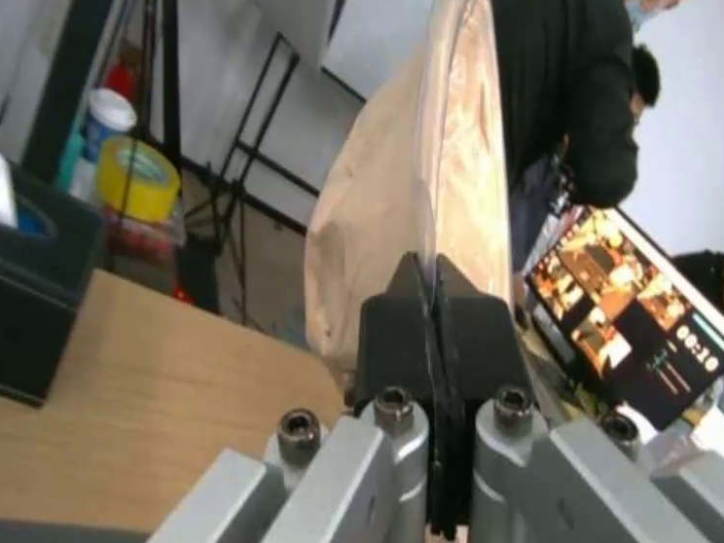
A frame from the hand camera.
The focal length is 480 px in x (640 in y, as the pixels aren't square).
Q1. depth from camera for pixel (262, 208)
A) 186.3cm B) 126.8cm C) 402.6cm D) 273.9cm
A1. D)

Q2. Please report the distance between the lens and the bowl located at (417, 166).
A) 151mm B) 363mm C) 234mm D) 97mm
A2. A)

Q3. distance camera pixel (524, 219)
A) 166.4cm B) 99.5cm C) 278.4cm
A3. A)

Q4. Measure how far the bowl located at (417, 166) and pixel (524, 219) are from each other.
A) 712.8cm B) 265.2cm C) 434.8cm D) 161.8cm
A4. D)

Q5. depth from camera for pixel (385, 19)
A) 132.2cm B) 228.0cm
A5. B)

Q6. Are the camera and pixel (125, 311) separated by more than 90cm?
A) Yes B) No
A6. B)

